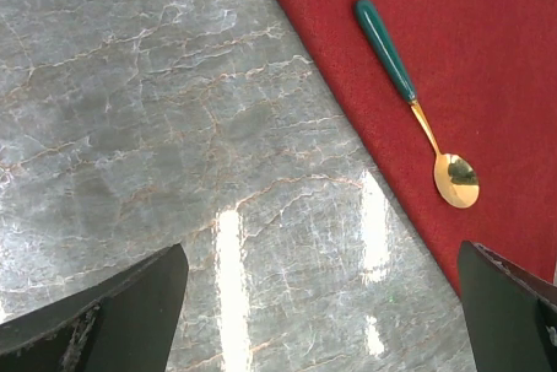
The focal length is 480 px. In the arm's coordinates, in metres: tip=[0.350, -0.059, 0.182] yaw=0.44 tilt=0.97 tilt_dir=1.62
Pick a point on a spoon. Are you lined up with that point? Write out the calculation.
Spoon: at (454, 174)
Going straight down, the gripper lands at: (189, 221)
Error right in the image ≈ 0.212 m
Error up in the image ≈ 0.031 m
Image right, in the arm's axes = (cos(yaw), sin(yaw)) = (cos(0.44), sin(0.44)) = (0.905, 0.426)
Image up, in the arm's axes = (-sin(yaw), cos(yaw)) = (-0.426, 0.905)
Move = error right × image right + error up × image up = 0.212 × (0.905, 0.426) + 0.031 × (-0.426, 0.905) = (0.179, 0.118) m
Goal = tip + move = (0.350, -0.059) + (0.179, 0.118) = (0.529, 0.059) m
Distance to move = √(0.179² + 0.118²) = 0.214 m
Lined up (within 0.02 m)? 0.214 ≥ 0.02, so no
